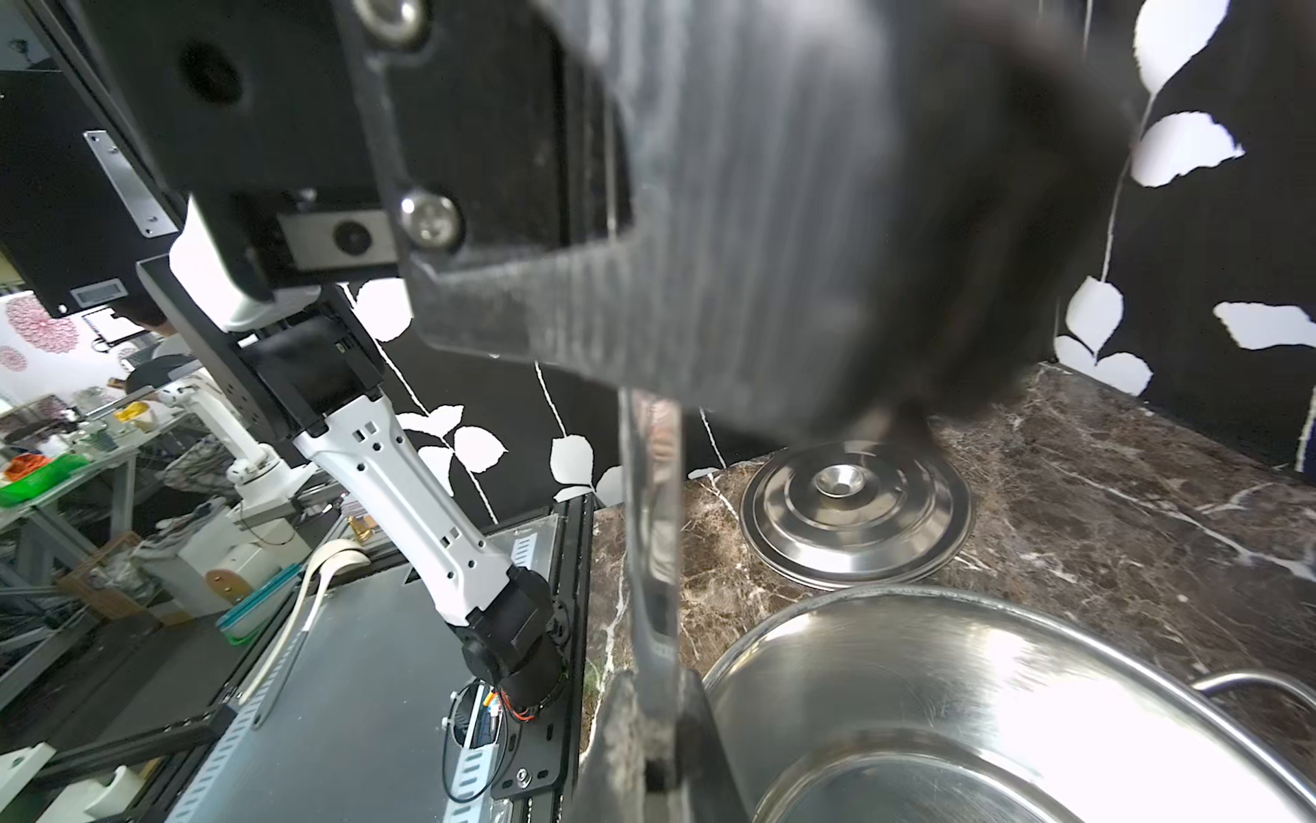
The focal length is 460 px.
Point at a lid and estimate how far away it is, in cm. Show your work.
Position in the image: (855, 509)
Opposite edges: (742, 532), (970, 495)
Apparent size = √((970 − 742)² + (532 − 495)²) = 231 px
Actual size ≈ 25.8 cm
Distance from the camera = focal length × actual size / apparent size = 460 × 25.8 / 231 = 51.4 cm
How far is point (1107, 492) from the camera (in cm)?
46.4
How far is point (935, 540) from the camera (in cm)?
48.2
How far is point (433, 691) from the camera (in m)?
0.54
